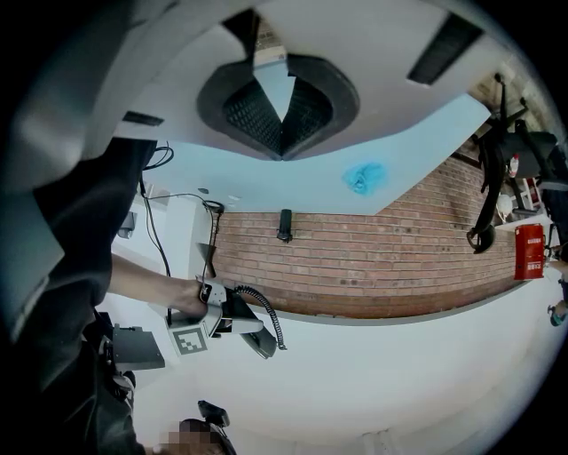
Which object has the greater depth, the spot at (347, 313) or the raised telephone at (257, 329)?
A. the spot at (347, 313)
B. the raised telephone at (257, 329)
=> A
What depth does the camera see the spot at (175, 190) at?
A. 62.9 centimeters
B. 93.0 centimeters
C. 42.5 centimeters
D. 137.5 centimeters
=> A
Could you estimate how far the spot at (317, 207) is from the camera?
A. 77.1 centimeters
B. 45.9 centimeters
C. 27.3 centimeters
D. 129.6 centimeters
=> A
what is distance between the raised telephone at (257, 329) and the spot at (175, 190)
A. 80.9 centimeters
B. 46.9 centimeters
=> A
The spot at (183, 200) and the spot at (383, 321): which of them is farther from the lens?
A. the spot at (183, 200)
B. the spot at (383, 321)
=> A
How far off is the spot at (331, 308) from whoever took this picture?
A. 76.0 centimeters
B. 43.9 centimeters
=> A
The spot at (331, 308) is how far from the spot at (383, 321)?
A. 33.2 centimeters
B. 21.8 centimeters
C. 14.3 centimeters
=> A
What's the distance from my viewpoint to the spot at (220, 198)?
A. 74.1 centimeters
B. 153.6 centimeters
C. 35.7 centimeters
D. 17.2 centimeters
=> A
